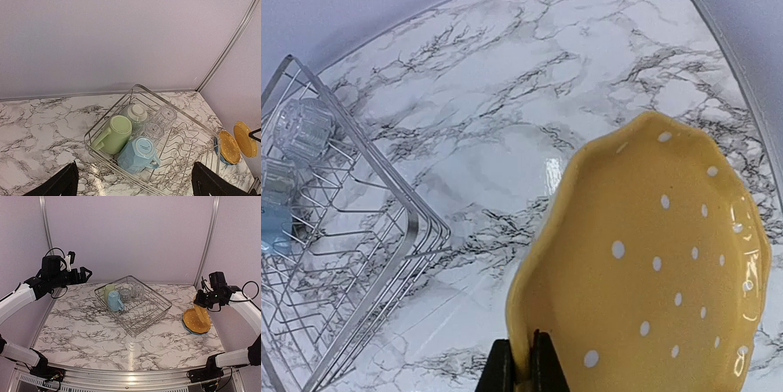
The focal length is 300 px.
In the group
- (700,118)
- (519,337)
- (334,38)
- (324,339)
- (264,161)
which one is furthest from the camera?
(334,38)

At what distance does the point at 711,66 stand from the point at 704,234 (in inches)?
8.69

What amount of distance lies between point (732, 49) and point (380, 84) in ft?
1.55

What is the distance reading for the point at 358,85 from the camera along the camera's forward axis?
0.42m

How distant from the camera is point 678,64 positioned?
0.28m

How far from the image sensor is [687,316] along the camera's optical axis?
145 mm

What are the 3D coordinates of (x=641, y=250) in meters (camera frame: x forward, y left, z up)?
(0.132, -0.055, -0.025)

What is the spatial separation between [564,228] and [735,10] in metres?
0.36

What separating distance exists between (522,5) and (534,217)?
0.921 feet

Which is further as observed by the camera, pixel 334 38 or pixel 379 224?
pixel 334 38

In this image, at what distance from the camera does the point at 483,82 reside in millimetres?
343

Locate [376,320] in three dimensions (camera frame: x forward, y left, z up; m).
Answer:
(0.323, 0.177, -0.154)

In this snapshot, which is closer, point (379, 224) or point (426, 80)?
point (379, 224)

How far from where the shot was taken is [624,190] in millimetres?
129

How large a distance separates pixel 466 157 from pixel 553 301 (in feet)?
0.82

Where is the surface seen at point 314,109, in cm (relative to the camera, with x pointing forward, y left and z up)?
(30.4, 25.5, 10.7)

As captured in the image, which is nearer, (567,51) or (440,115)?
(567,51)

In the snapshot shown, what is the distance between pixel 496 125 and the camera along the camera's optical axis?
1.069 ft

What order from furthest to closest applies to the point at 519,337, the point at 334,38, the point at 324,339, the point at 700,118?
the point at 334,38, the point at 324,339, the point at 700,118, the point at 519,337

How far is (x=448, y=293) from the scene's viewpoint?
1.002 ft

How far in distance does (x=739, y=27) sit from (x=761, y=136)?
13.7cm

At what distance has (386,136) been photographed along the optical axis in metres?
0.37

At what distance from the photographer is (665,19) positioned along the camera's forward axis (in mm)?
292
